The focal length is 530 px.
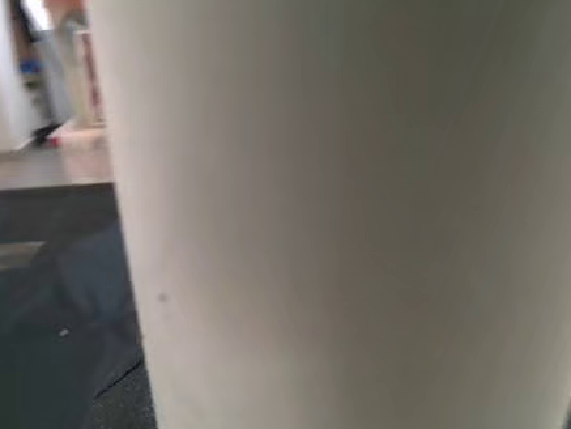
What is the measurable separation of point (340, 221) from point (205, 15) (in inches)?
0.84

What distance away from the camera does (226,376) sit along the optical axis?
0.194 ft

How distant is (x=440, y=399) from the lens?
57 millimetres

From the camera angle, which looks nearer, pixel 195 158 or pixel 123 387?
pixel 195 158

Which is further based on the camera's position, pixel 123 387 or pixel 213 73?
pixel 123 387

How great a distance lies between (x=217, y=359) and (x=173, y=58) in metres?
0.032

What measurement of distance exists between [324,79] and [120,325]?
1.438 feet

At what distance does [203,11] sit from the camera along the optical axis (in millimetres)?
44

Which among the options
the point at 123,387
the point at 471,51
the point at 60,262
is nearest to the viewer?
the point at 471,51

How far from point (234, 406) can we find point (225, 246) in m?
0.020

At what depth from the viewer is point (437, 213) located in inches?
1.90

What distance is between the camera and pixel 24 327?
1.465ft

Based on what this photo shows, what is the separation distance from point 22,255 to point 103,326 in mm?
192

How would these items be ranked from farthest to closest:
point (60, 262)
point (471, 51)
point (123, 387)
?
point (60, 262), point (123, 387), point (471, 51)

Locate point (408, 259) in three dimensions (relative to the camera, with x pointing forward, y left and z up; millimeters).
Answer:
(50, -11, -4)

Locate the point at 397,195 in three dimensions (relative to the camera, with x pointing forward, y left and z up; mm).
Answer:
(47, -10, 2)

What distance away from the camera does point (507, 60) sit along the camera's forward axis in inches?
1.73

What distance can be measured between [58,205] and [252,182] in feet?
2.394

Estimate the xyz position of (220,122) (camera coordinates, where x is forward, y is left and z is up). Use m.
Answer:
(0.047, 0.006, 0.008)

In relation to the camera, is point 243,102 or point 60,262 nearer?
point 243,102

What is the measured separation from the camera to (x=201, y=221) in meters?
0.053

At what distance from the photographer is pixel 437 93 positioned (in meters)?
0.044

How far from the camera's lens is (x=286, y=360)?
0.056m
